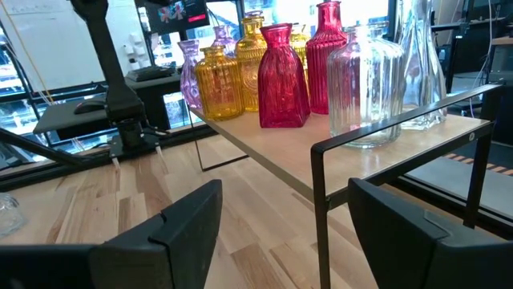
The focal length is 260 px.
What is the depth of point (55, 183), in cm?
59.5
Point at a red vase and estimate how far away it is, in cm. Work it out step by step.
Position in the image: (284, 111)
Opposite edges: (280, 24), (285, 127)
Size in pixels = √((285 − 280)² + (127 − 24)²) = 103 px
Actual size ≈ 11.0 cm
Distance = focal length × actual size ÷ size in pixels = 260 × 11.0 ÷ 103 = 27.8 cm
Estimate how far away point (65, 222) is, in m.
0.439
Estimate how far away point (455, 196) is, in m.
0.362
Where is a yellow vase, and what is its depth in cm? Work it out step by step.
Position in the image: (218, 76)
Opposite edges: (212, 46), (225, 119)
Size in pixels = √((225 − 212)² + (119 − 46)²) = 74 px
Actual size ≈ 9.8 cm
Distance = focal length × actual size ÷ size in pixels = 260 × 9.8 ÷ 74 = 34.4 cm
